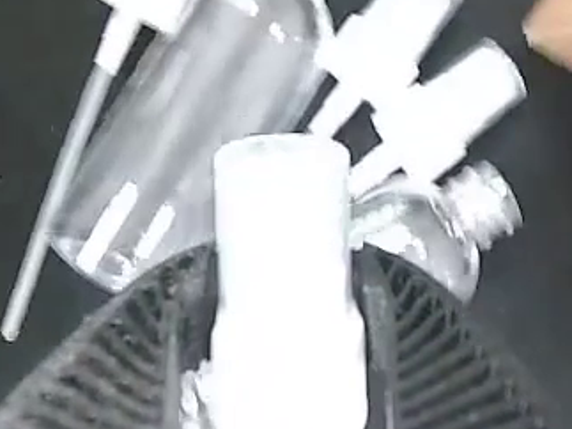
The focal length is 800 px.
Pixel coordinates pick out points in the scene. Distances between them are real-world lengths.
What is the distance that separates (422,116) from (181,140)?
0.236 ft

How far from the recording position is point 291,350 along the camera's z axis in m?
0.122

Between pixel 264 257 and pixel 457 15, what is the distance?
147 mm

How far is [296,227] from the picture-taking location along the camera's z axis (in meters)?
0.120

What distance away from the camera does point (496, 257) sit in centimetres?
24.7

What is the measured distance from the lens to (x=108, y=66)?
0.242 meters

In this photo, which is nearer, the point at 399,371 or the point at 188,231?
the point at 399,371

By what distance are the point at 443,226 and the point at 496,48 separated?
0.056 metres

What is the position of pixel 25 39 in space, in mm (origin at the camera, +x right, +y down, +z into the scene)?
(-78, -52, 242)

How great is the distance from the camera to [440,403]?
97 mm

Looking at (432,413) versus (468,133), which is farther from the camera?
(468,133)

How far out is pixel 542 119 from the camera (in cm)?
24.1

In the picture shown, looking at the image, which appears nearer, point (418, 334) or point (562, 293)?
point (418, 334)

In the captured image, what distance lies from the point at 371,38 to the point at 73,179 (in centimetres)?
9.9

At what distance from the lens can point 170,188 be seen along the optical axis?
0.241 metres

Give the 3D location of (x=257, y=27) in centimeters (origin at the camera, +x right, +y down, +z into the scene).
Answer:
(-0.8, -5.4, 23.1)

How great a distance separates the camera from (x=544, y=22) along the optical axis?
224 millimetres

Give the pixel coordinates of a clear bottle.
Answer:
(185, 103)
